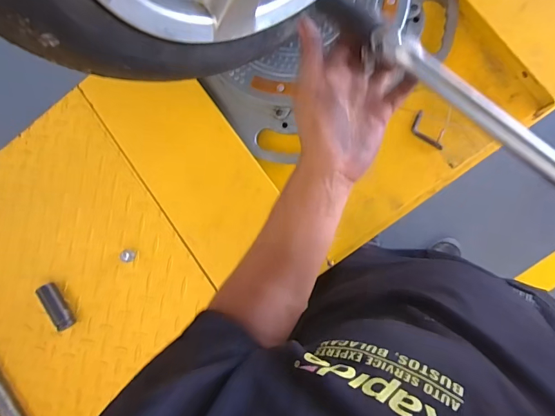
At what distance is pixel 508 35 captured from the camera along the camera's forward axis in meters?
0.510

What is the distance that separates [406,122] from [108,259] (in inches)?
20.72

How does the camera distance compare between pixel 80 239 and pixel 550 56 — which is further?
pixel 80 239

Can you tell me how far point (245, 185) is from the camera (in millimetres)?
580

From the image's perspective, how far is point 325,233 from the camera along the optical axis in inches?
14.03

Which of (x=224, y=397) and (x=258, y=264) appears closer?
(x=224, y=397)

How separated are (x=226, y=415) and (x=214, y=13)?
37.0 cm

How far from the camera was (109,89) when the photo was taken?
60.0cm

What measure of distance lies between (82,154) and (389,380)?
1.949 feet

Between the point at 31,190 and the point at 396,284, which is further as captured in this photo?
the point at 31,190

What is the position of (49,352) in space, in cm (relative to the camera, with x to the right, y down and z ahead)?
(-37.6, 23.9, 61.2)

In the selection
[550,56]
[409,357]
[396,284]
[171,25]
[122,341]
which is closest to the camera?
[409,357]

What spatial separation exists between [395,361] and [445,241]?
3.990 ft

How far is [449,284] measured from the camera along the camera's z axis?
0.389 metres

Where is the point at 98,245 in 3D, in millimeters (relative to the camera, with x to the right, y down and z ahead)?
(-294, 62, 608)

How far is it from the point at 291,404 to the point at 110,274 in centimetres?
48.3

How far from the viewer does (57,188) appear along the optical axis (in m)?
0.619

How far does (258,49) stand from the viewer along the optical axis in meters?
0.454

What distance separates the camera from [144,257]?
595mm

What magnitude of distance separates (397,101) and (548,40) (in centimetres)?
33.3

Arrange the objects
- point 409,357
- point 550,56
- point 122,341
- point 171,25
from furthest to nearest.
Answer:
1. point 122,341
2. point 550,56
3. point 171,25
4. point 409,357

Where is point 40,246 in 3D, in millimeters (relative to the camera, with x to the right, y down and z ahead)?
(-393, 64, 618)

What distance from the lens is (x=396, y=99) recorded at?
341 mm
